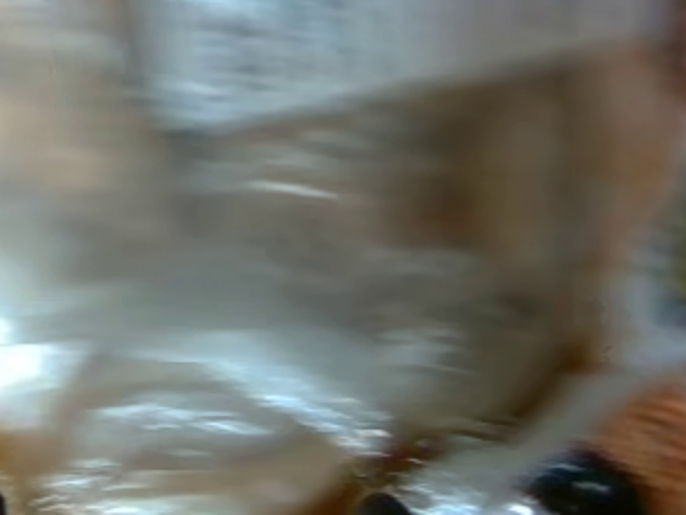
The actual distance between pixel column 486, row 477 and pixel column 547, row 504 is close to 1 centimeter.
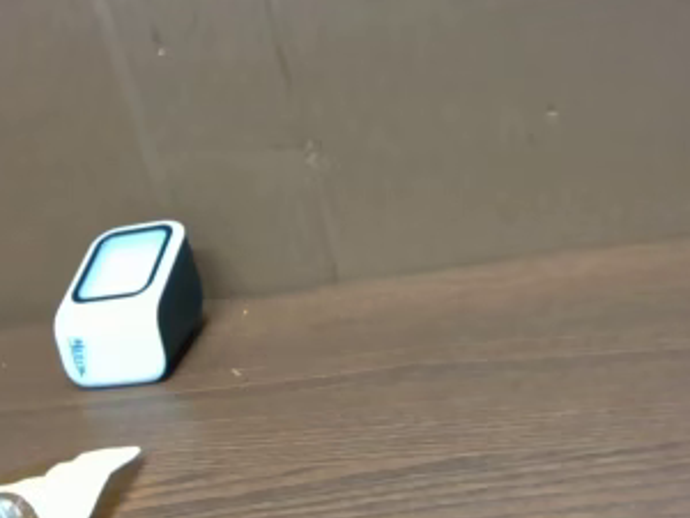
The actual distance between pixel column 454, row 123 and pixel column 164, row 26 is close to 25 centimeters.
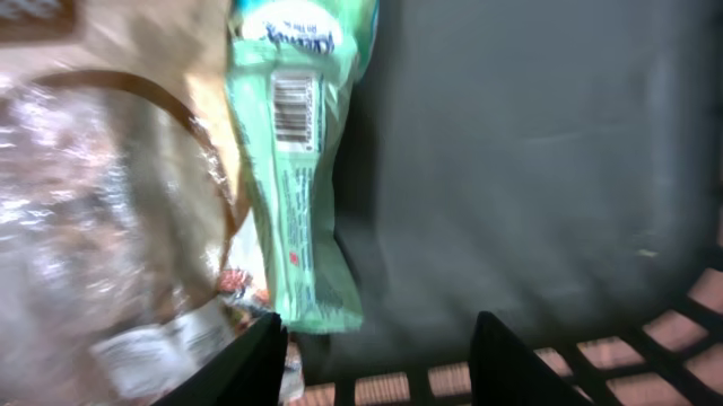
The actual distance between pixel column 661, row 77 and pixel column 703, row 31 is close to 2 centimeters.
